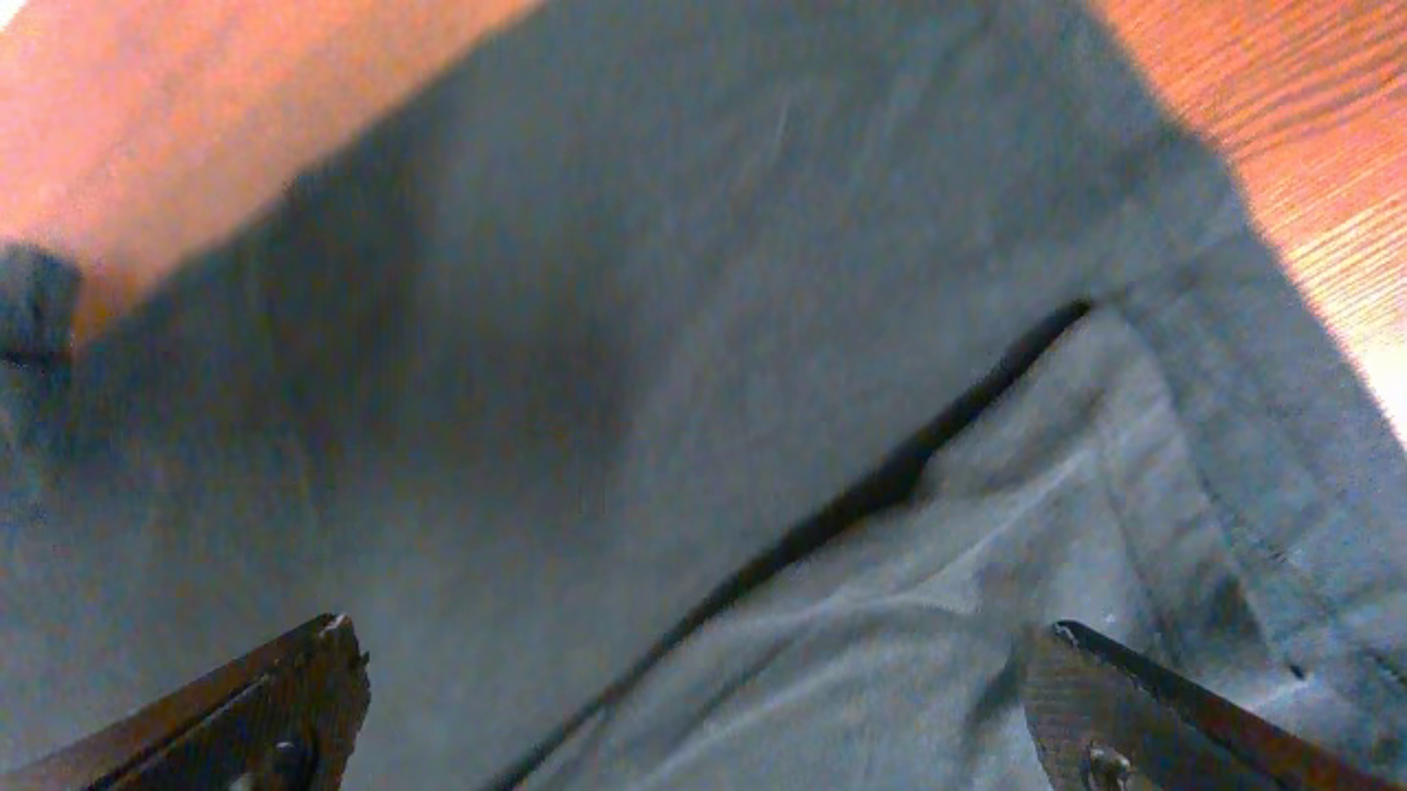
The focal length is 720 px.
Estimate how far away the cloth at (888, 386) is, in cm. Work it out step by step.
Real size ≈ 54.6 cm
Edges: (43, 401), (1353, 379)
Apparent size = √((1353 − 43)² + (401 − 379)²) = 1310 px
Depth = focal length × real size ÷ apparent size = 720 × 54.6 ÷ 1310 = 30.0 cm
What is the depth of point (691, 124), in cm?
26.3
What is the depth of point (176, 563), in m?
0.335
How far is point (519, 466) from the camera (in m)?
0.282
